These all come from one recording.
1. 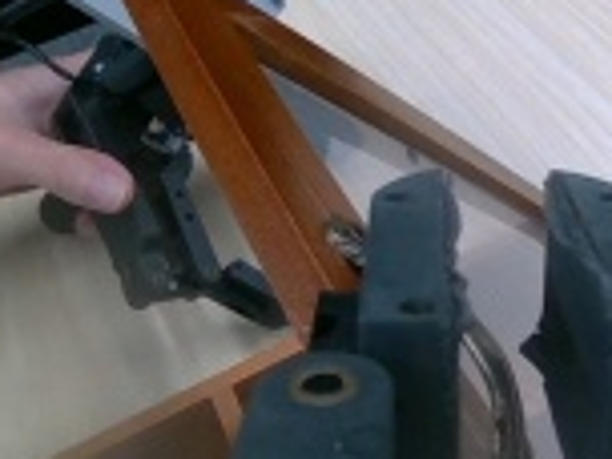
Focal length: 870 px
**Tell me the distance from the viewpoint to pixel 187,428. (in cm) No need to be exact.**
30cm

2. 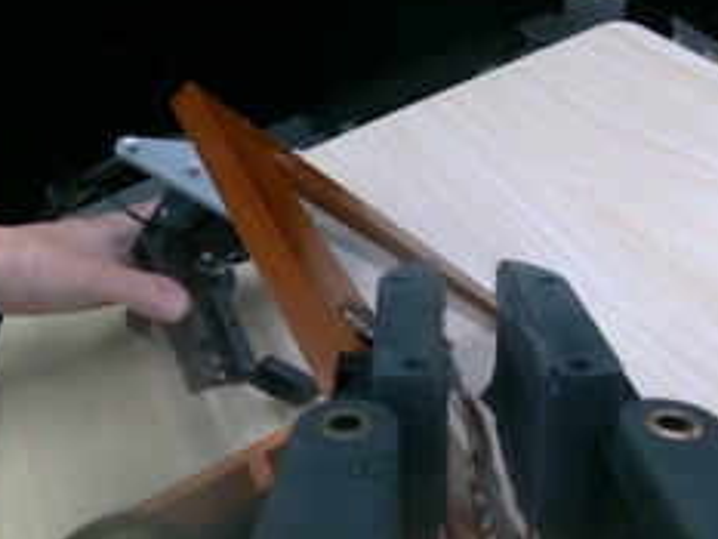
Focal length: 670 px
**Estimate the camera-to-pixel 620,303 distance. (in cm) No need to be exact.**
38cm

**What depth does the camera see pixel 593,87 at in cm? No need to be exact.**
54cm

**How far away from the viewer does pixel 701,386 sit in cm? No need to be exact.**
33cm

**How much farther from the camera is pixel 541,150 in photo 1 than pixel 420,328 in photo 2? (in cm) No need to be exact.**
32cm

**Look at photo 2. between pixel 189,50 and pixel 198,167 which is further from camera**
pixel 189,50

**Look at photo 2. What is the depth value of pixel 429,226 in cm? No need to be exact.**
46cm

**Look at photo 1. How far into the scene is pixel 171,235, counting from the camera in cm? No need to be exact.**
34cm

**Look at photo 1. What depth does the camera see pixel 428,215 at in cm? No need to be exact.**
10cm

